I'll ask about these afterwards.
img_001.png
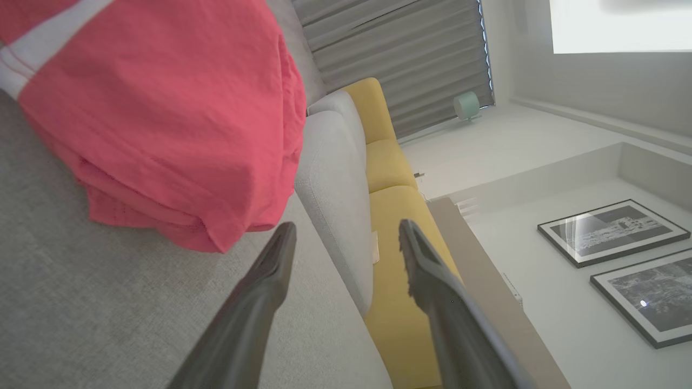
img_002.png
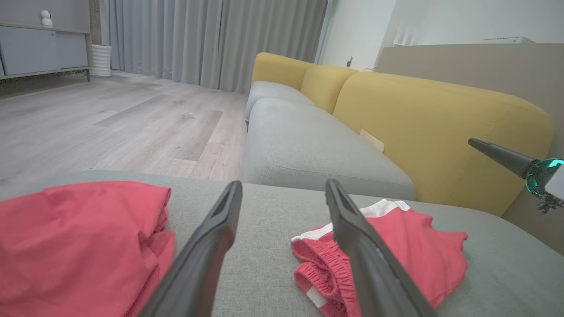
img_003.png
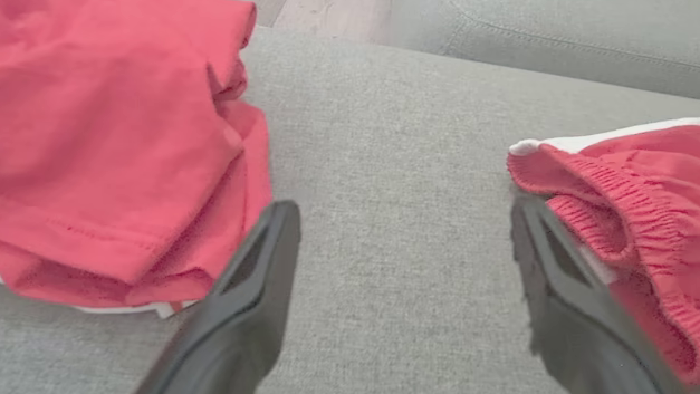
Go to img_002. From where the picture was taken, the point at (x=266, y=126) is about 90.9 cm away.
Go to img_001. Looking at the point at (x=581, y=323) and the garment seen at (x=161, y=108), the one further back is the point at (x=581, y=323).
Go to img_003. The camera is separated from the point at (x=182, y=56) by 20.5 cm.
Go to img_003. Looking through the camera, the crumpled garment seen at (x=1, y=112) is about 20.0 cm away.
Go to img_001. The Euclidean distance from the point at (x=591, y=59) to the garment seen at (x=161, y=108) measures 325.7 cm.
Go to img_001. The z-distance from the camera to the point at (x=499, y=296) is 118.4 cm.
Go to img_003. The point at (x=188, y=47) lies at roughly 20.9 cm from the camera.
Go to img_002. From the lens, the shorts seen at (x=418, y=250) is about 29.4 cm away.
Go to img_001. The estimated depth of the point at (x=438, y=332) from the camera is 7.0 cm.
